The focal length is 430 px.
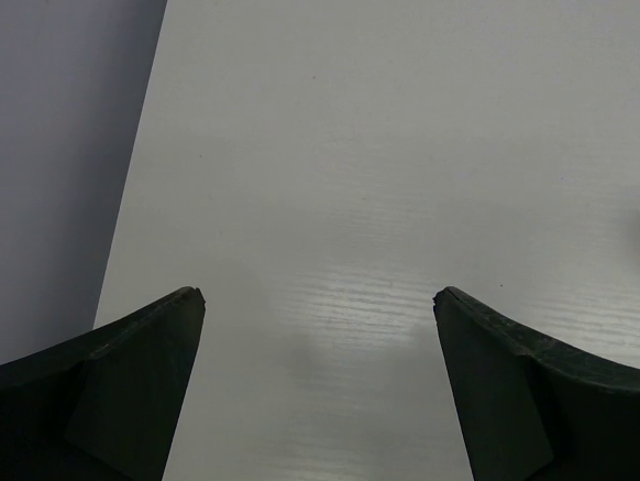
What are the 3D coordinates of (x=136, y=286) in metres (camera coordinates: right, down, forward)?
(-0.111, 0.028, 0.264)

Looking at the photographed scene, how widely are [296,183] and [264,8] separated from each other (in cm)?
13.3

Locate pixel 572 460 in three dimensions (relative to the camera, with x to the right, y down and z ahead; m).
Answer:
(0.039, 0.034, 0.064)

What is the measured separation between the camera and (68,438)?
0.08 meters

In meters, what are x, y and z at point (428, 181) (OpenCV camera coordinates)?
(0.063, -0.035, 0.251)

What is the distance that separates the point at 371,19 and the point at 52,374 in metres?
0.28

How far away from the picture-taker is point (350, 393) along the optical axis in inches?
8.96

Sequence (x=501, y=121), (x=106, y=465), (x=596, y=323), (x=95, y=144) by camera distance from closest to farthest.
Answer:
(x=106, y=465) → (x=596, y=323) → (x=501, y=121) → (x=95, y=144)

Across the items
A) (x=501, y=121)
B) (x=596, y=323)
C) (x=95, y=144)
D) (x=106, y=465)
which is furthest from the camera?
(x=95, y=144)

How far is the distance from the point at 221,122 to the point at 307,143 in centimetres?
6.0

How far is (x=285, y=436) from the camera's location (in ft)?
0.75

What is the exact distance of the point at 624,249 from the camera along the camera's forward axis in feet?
0.73

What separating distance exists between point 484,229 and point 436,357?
7.6 centimetres

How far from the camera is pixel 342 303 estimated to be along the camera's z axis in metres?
0.24

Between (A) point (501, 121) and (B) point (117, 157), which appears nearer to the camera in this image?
(A) point (501, 121)

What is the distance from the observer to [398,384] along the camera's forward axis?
225 mm

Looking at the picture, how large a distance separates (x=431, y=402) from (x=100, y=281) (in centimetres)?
21.9

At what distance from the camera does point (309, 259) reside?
251mm

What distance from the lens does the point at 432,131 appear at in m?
0.26

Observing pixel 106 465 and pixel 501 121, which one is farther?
pixel 501 121

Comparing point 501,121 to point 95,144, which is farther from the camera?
point 95,144

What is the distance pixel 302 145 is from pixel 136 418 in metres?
0.20

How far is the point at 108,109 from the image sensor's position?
30.2cm
